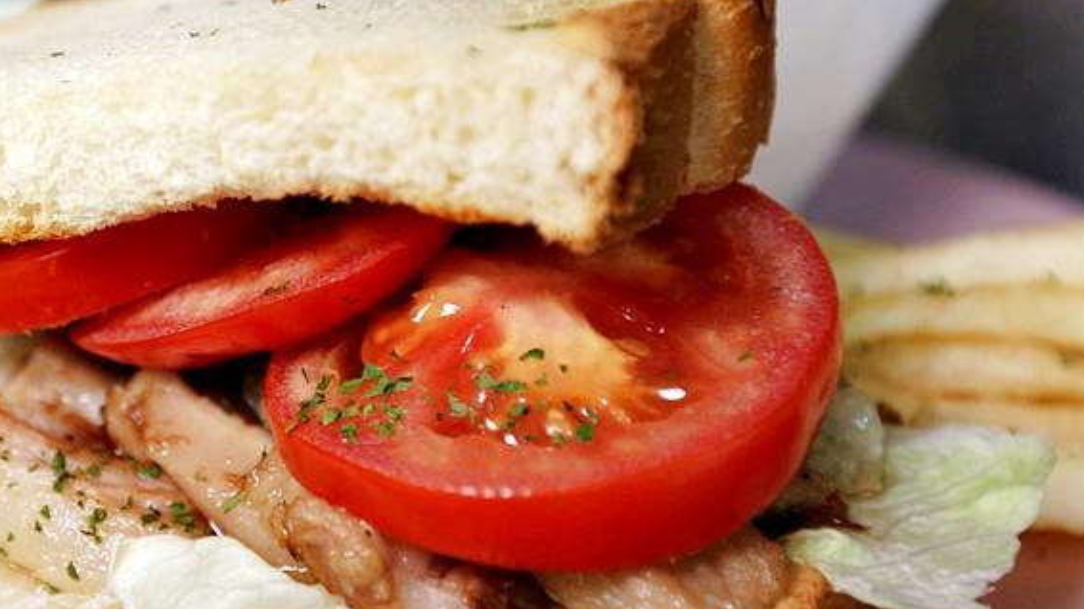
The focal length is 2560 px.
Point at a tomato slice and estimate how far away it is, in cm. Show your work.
Position in the image: (577, 393)
Edges: (290, 456), (835, 330)
Span in the image = √((835 - 290)² + (456 - 330)²) = 559 px
True span ≈ 6.0 cm
Distance = focal length × true span / span in the image = 2560 × 6.0 / 559 = 27.5 cm
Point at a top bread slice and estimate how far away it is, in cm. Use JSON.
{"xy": [295, 108], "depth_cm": 27.7}
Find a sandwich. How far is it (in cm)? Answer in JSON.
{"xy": [378, 380], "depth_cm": 27.9}
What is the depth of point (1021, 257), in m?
0.325
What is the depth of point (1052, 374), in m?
0.313
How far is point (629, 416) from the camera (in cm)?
26.8
